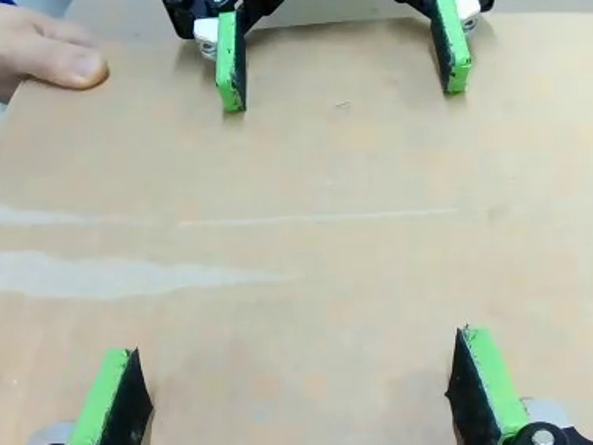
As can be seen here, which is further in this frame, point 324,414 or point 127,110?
point 127,110

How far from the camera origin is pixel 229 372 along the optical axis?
0.488 ft

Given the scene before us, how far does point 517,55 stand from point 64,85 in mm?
210

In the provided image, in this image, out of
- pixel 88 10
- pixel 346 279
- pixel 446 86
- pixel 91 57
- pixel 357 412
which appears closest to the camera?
pixel 357 412

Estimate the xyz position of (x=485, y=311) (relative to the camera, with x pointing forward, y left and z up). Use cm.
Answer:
(15.3, -5.3, -2.5)

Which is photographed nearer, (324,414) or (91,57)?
(324,414)

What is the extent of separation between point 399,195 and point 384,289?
36mm

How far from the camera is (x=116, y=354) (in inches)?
5.05

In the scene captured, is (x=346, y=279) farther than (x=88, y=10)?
No

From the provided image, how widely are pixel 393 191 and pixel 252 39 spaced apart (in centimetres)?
12.3

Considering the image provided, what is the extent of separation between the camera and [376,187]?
18.5 centimetres

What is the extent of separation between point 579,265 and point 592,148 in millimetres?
53

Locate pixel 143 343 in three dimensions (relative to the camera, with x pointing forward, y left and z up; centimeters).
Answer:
(15.6, 4.3, -3.5)

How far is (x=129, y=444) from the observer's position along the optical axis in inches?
4.78

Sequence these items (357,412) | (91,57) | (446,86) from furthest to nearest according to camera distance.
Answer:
(91,57) > (446,86) > (357,412)

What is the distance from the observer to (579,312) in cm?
14.9

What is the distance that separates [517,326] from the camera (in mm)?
149

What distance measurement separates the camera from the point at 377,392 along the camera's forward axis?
0.141m

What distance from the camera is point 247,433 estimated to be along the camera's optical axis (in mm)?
137

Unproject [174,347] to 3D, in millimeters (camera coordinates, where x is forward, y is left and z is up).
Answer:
(155, 34, -35)

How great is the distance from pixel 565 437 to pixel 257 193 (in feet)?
0.411

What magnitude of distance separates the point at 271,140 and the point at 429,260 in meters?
0.075

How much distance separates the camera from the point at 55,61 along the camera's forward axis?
25.2 cm
